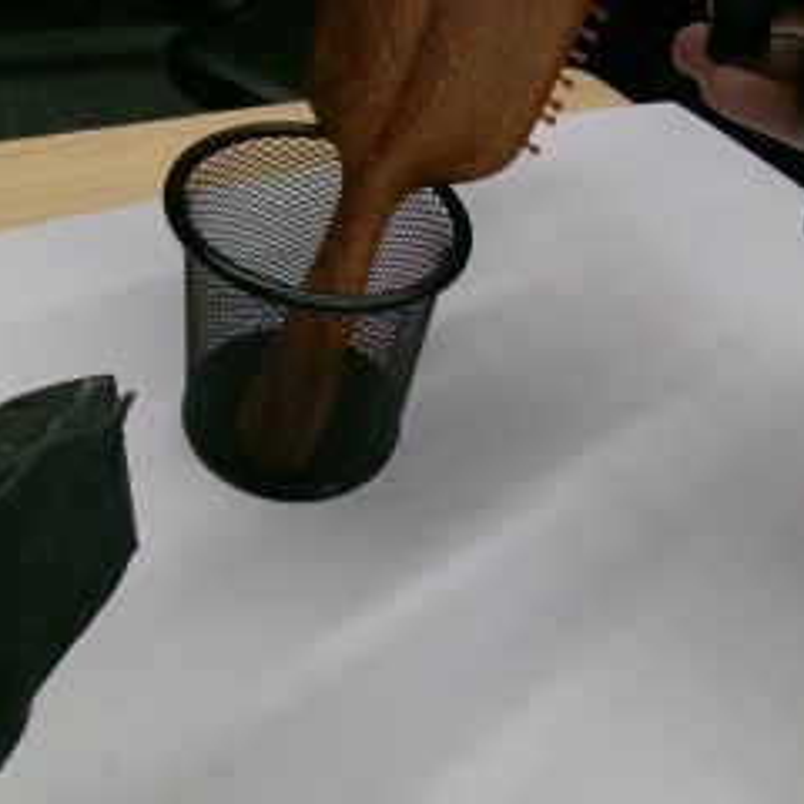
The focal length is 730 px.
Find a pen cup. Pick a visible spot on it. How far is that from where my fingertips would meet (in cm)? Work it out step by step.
Where the fingertips would meet: at (500, 415), depth ≈ 11.2 cm
Pen cup: at (256, 179), depth ≈ 23.8 cm
Ahead = object depth − fingertip depth = 23.8 − 11.2 = 12.6 cm
Right of the fingertips ≈ -6.9 cm
Down from the fingertips ≈ -7.5 cm
Distance = √(ahead² + right² + down²) = √(12.6² + (-6.9)² + (-7.5)²) = 16.2 cm
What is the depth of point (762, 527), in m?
0.30
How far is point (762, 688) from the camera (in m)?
0.26
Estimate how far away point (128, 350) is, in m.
0.29
